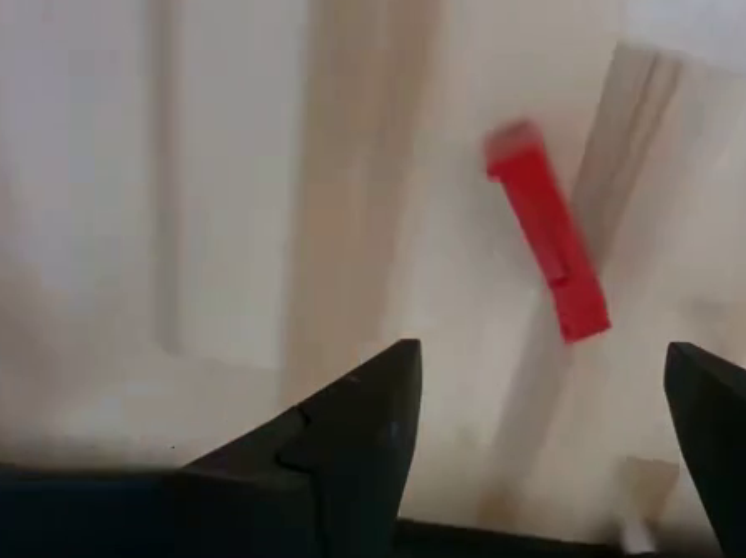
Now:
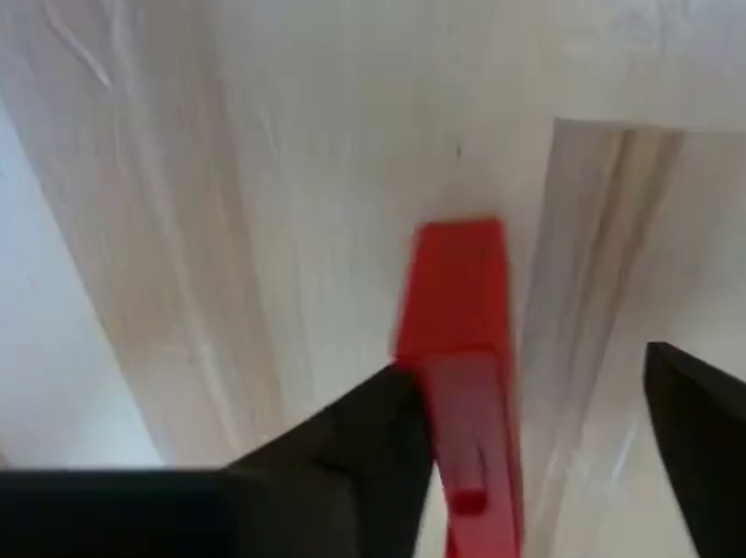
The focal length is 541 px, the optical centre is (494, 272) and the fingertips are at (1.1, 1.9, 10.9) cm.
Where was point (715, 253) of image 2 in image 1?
[695, 153]
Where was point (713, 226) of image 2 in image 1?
[696, 132]
